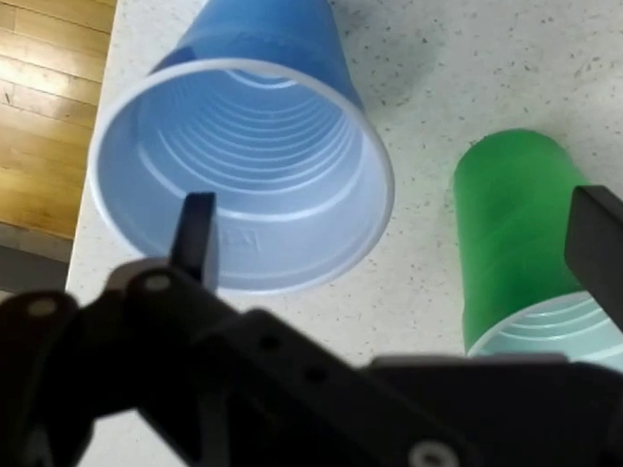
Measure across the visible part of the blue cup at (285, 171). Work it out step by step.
True size ≈ 8.7 cm
Opposite edges: (162, 61), (370, 248)
Apparent size = √((370 − 162)² + (248 − 61)²) = 280 px
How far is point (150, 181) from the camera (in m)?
0.230
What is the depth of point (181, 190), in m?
0.240
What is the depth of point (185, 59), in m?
0.178
